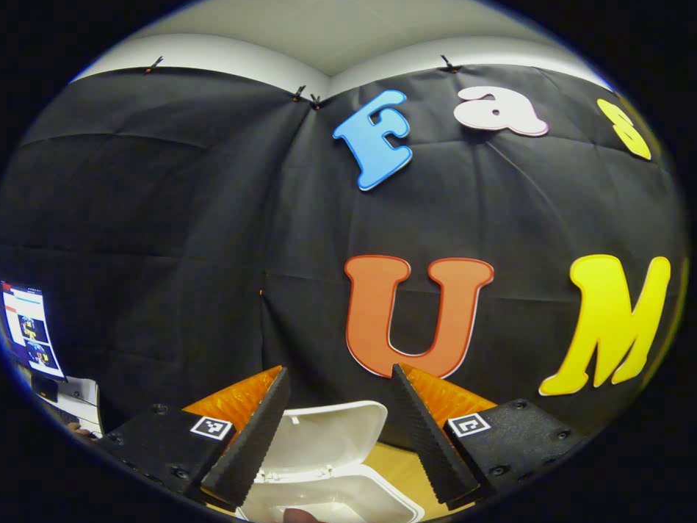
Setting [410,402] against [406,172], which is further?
[406,172]

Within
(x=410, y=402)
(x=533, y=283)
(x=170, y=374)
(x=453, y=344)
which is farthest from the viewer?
(x=170, y=374)

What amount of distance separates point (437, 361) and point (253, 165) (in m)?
0.75

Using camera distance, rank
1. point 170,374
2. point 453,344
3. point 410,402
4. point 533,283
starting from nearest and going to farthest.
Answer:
point 410,402, point 533,283, point 453,344, point 170,374

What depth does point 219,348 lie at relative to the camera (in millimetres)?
552

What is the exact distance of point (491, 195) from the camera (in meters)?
0.37

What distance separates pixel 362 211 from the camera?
1.781 feet

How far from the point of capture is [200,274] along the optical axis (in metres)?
0.54

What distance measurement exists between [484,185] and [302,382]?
70.9 centimetres

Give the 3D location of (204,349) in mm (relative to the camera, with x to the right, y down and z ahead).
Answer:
(-405, 277, 527)

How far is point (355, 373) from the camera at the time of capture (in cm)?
48.1

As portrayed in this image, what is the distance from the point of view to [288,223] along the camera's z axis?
0.64 meters

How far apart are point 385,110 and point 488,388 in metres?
0.79

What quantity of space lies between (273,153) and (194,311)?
0.59 meters

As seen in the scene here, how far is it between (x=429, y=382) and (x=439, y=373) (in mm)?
339

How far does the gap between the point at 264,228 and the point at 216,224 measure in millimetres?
146

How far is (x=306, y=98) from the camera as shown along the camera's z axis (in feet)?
2.36

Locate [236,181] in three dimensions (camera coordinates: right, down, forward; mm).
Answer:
(-325, -269, 595)

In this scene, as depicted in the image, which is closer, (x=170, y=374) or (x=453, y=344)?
(x=453, y=344)

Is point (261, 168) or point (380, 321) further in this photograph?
point (261, 168)

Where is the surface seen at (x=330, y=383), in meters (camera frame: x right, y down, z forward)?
(-0.046, 0.351, 0.519)

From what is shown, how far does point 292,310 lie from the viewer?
60.1 cm

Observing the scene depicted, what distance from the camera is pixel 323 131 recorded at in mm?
667
